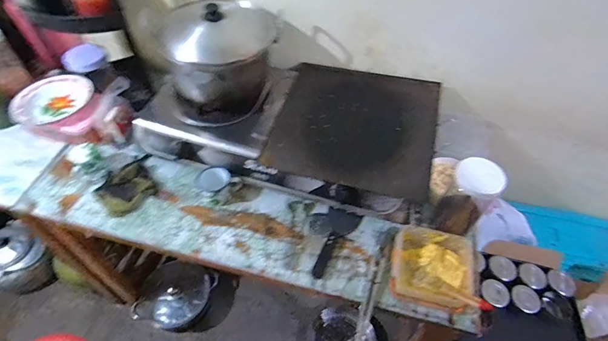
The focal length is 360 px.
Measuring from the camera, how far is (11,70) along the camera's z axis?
40.91 inches

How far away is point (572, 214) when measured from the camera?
1.27m

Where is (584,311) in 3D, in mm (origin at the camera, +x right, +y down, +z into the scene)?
(805, 406, 1046)

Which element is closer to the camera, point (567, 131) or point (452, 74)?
point (452, 74)

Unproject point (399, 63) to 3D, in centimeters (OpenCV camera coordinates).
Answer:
(25.9, -29.0, 98.9)

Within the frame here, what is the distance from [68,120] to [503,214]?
130.2cm

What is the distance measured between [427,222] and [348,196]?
20.1 centimetres

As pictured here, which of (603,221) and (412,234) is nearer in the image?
(412,234)

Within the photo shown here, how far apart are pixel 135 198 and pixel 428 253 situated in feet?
2.32

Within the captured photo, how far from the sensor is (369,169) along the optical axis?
33.05 inches

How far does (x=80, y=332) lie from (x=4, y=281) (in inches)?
13.61

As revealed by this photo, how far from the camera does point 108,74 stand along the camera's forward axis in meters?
1.11

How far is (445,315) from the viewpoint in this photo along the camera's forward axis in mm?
742

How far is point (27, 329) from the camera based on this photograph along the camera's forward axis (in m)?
1.40

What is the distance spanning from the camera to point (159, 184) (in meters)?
0.93

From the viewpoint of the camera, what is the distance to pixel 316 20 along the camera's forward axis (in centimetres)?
96.4

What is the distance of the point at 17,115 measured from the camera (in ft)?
3.17

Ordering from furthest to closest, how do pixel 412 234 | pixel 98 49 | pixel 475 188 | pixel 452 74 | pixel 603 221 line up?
pixel 603 221 → pixel 98 49 → pixel 452 74 → pixel 412 234 → pixel 475 188

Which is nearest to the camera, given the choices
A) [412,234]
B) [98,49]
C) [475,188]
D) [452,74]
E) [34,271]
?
[475,188]

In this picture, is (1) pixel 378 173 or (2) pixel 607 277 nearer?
(1) pixel 378 173

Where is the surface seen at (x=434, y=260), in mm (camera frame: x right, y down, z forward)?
(287, 198, 802)

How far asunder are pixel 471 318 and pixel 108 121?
977 mm

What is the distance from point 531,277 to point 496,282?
0.416 feet
